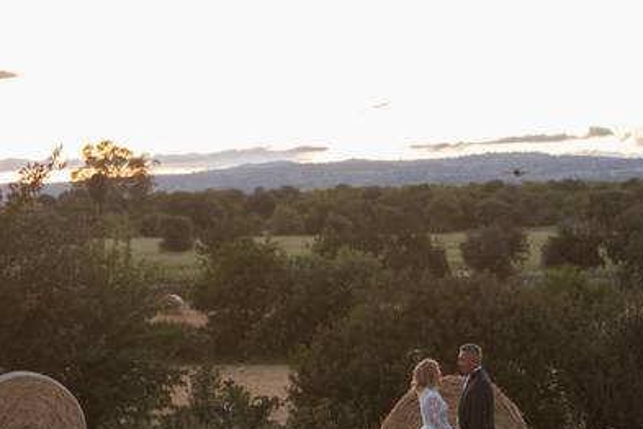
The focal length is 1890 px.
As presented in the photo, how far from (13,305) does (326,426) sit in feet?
13.8

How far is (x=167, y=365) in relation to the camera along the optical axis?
23989mm

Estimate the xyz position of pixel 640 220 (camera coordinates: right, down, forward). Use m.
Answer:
(11.17, 0.19, 67.03)

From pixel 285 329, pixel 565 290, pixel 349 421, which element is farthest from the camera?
pixel 285 329

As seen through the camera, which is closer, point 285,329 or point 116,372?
point 116,372

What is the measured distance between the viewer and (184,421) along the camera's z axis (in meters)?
23.0

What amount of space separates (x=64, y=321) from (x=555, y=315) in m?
5.98

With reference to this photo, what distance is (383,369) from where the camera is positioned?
22.4m

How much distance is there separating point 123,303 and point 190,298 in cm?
3298

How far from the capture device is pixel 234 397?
2304cm

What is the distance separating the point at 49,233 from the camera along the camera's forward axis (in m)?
23.6

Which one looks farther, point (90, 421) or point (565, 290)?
point (565, 290)

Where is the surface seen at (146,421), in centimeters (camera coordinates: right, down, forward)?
(-216, 255, 2338)

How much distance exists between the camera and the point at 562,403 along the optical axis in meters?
22.3

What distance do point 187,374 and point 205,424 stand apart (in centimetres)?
247

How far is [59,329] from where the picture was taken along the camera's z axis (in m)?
23.3

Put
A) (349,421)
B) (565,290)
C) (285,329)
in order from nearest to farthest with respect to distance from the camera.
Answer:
(349,421), (565,290), (285,329)

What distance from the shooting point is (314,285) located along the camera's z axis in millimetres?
52518

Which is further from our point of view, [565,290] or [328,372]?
[565,290]

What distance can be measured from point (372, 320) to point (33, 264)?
4246mm

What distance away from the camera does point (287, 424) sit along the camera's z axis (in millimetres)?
22549

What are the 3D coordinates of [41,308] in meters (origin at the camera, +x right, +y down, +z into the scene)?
(-3.46, 1.17, 23.36)

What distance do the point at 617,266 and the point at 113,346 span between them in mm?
49892
